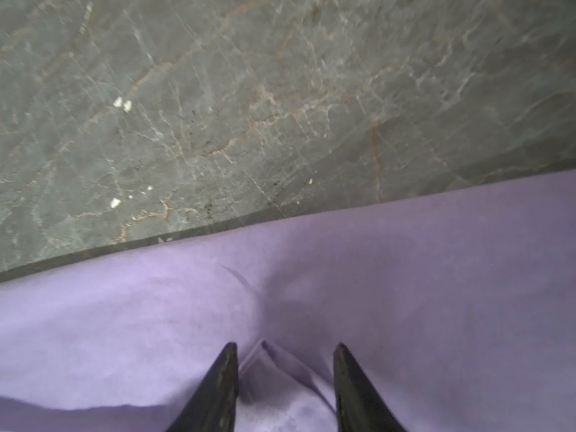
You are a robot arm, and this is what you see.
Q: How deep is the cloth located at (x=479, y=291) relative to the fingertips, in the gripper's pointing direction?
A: ~0.006 m
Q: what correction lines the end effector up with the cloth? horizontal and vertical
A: right: 0.073 m, up: 0.024 m
